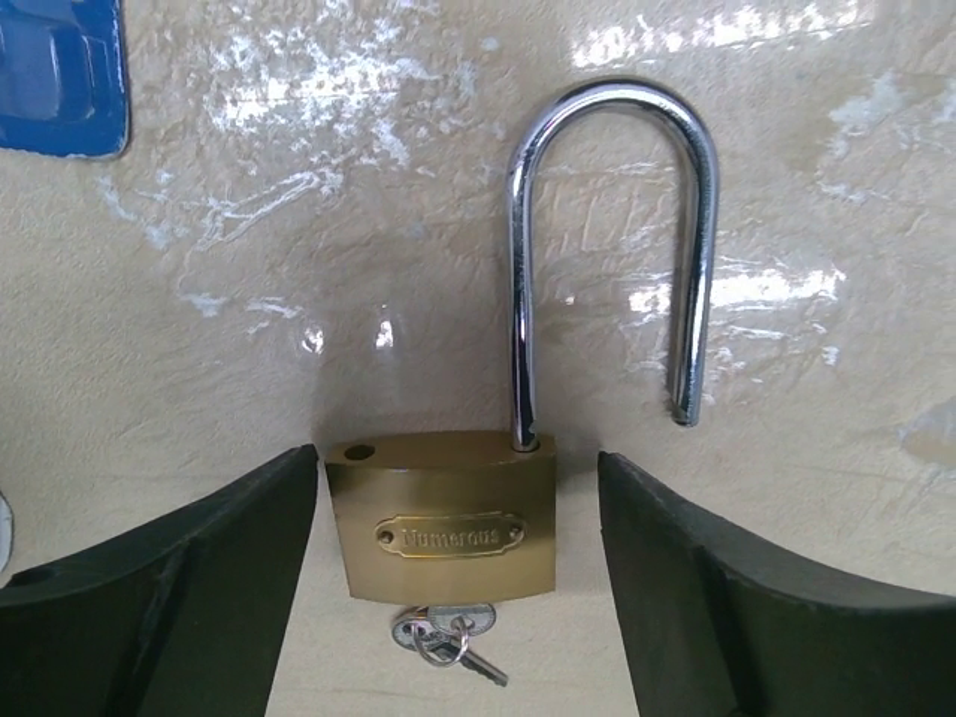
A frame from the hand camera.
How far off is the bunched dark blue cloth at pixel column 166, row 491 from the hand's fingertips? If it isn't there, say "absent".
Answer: absent
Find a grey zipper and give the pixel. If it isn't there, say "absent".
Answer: absent
